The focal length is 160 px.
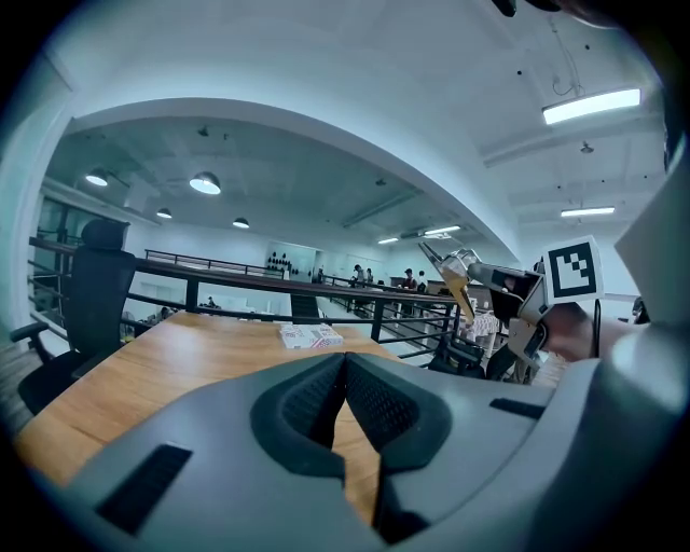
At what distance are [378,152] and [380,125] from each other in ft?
1.244

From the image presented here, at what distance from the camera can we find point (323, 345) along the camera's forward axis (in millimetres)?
687

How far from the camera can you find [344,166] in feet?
12.592

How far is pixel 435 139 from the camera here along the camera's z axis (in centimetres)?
187.1

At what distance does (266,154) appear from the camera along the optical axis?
3436 mm

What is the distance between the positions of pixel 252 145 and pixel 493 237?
239.43 inches

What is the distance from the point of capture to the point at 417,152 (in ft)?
5.403

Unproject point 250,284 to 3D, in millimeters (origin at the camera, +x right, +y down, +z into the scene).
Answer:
(-588, 50, 906)

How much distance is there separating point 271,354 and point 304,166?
15.923 ft

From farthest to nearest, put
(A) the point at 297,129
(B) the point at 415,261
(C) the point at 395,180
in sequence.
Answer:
1. (B) the point at 415,261
2. (C) the point at 395,180
3. (A) the point at 297,129

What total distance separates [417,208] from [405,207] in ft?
1.381

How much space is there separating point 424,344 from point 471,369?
1.402 meters

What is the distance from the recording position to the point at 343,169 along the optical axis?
3.986 meters

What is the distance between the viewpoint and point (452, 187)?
194.3cm

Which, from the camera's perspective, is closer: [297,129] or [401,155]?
[297,129]

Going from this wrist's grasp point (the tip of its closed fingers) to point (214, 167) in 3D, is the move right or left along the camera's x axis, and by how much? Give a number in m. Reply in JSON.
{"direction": "left", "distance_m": 4.113}

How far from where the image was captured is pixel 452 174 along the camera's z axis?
6.530 feet

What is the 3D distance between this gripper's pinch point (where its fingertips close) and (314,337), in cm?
63.1

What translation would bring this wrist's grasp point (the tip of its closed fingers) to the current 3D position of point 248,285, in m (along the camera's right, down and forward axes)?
(-0.611, 0.004, 0.797)

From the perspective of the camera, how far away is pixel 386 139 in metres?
1.426

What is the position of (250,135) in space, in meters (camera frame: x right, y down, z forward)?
(-2.216, -3.230, 2.715)

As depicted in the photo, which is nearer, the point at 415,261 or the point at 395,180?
the point at 395,180

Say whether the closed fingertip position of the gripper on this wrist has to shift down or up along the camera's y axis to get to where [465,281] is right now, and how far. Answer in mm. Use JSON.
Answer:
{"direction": "up", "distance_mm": 43}

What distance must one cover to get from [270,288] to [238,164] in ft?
16.714

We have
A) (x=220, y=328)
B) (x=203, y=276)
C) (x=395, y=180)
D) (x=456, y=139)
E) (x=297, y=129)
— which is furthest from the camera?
(x=395, y=180)

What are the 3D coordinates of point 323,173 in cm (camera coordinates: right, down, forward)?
(-66.8, -294.4, 418.4)

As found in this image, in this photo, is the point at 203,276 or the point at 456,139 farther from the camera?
the point at 456,139
